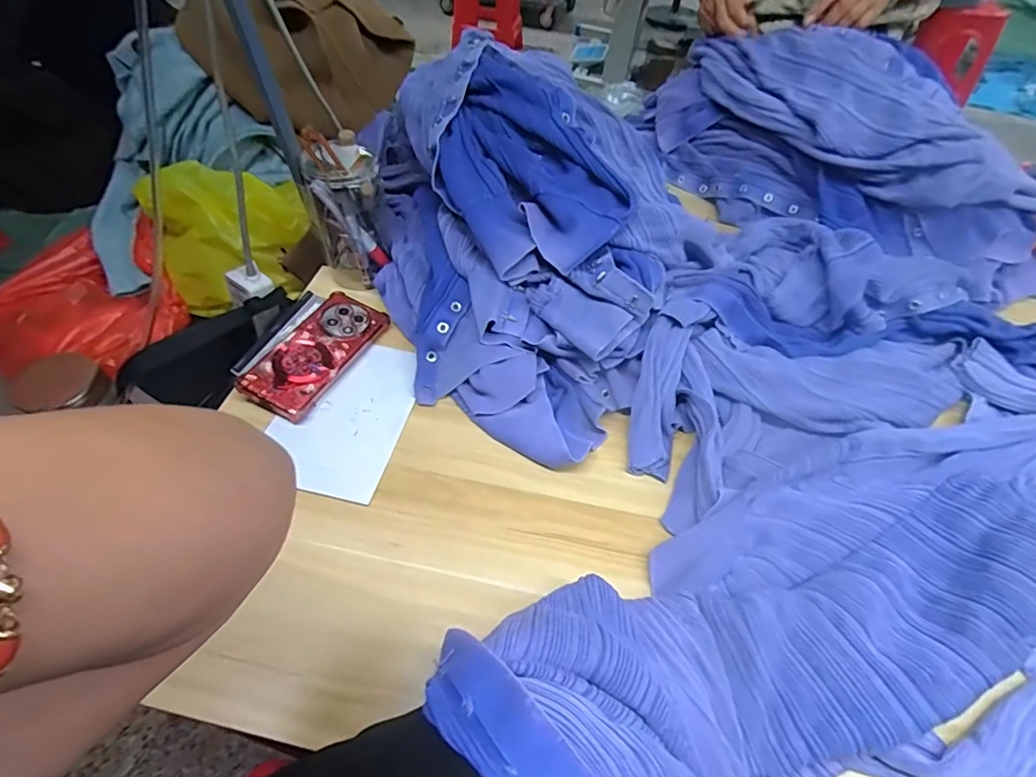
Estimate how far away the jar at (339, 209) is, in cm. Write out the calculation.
Opposite edges: (341, 132), (370, 286)
Physical size ≈ 18.4 cm
Size in the image = √((370 − 341)² + (286 − 132)²) = 157 px
Focal length ≈ 520 px
Distance = focal length × physical size / size in the image = 520 × 18.4 / 157 = 60.9 cm
